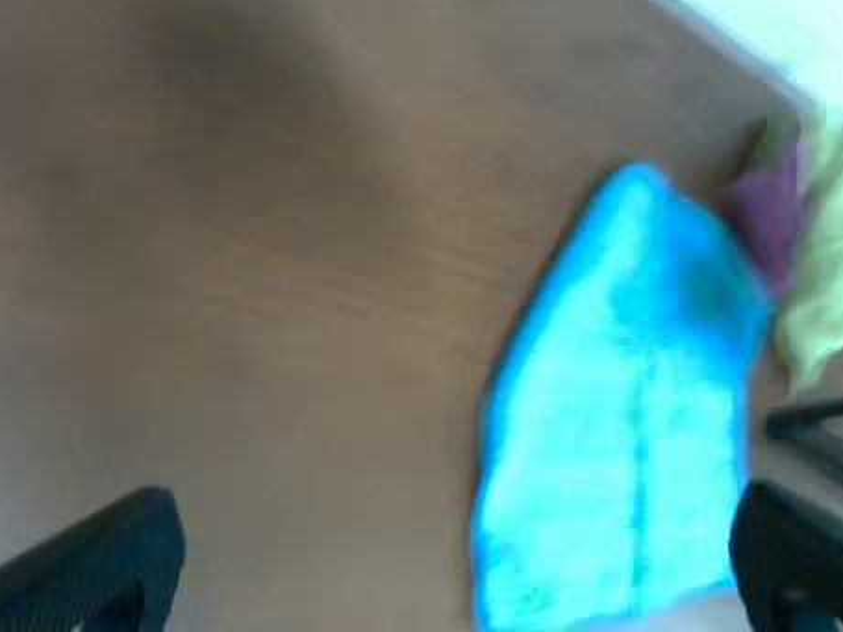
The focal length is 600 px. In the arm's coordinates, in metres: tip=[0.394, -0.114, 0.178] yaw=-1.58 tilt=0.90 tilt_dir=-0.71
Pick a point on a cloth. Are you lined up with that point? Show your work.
Cloth: pixel (627, 430)
Spot straight below the gripper: (143, 446)
Error right in the picture: about 0.315 m
Error up in the picture: about 0.004 m
Picture right, in the arm's axes = (cos(yaw), sin(yaw)) = (cos(-1.58), sin(-1.58)) = (-0.009, -1.000)
Picture up, in the arm's axes = (-sin(yaw), cos(yaw)) = (1.000, -0.009)
Move = error right * picture right + error up * picture up = 0.315 * (-0.009, -1.000) + 0.004 * (1.000, -0.009) = (0.001, -0.315) m
Target = tip + move = (0.394, -0.114) + (0.001, -0.315) = (0.395, -0.429) m
Distance to move = sqrt(0.001^2 + (-0.315)^2) = 0.315 m
Lined up (within 0.02 m)? 0.315 >= 0.02, so no
